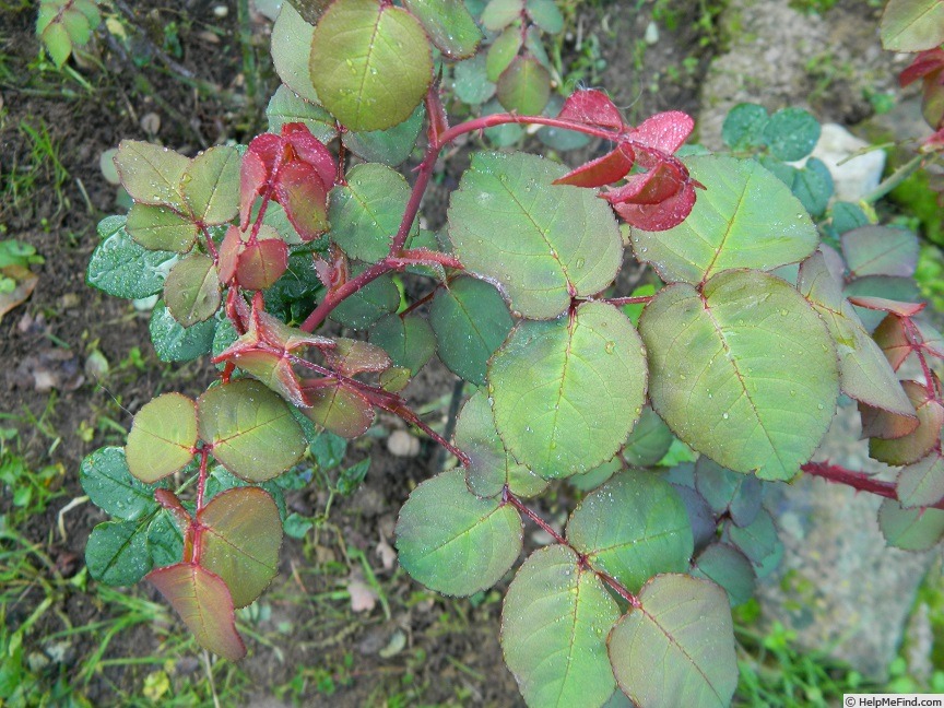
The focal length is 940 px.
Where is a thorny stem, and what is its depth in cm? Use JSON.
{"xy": [564, 542], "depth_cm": 30.2}
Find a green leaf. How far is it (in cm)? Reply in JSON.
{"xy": [742, 372], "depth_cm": 25.9}
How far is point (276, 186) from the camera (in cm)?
25.4
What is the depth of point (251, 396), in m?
0.283
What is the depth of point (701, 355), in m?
0.262
